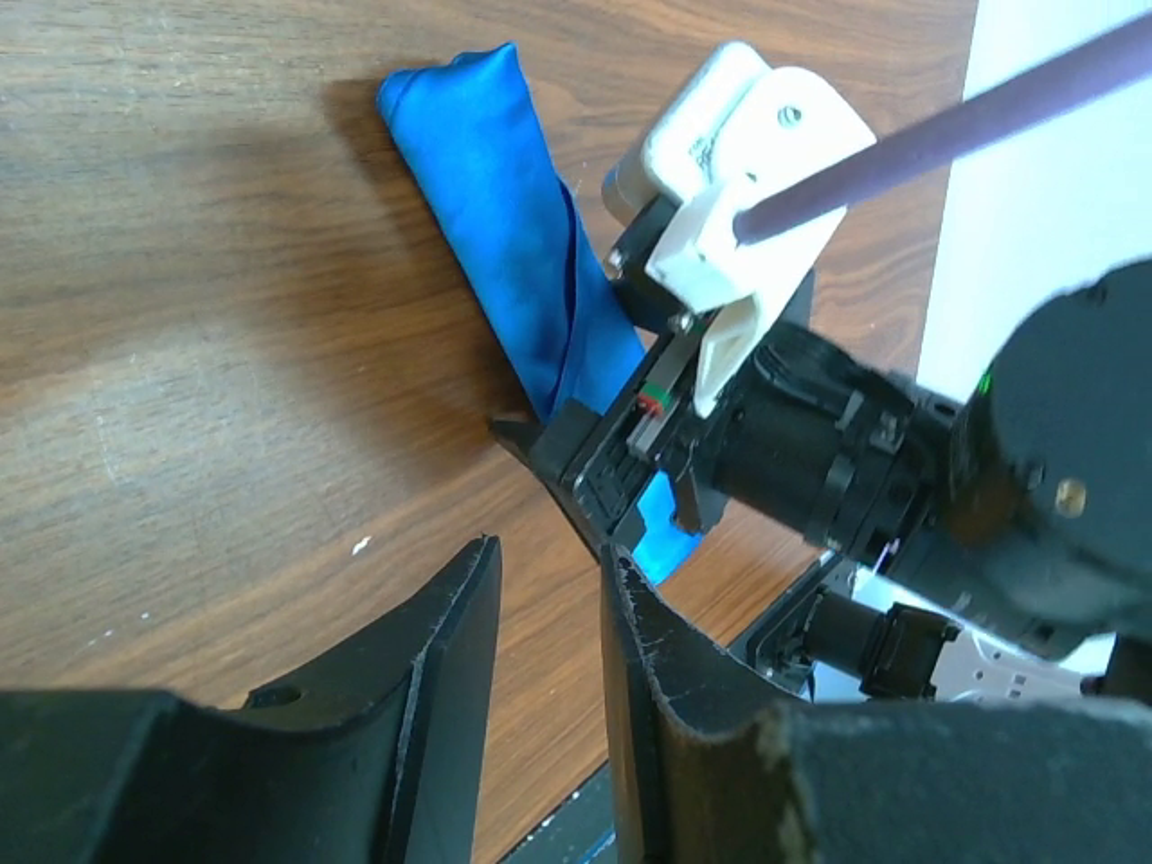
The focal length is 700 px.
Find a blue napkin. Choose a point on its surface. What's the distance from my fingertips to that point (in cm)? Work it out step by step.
Where the fingertips would meet: at (549, 553), depth ≈ 14.8 cm
Blue napkin: at (461, 121), depth ≈ 22.8 cm
Forward = object depth - fingertip depth = 22.8 - 14.8 = 8.0 cm
Right of the fingertips ≈ -3.3 cm
Down from the fingertips ≈ -12.8 cm
Straight-line distance = √(forward² + right² + down²) = √(8.0² + (-3.3)² + (-12.8)²) = 15.5 cm
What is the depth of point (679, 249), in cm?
14.0
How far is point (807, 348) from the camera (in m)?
0.207
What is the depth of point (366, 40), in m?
0.217
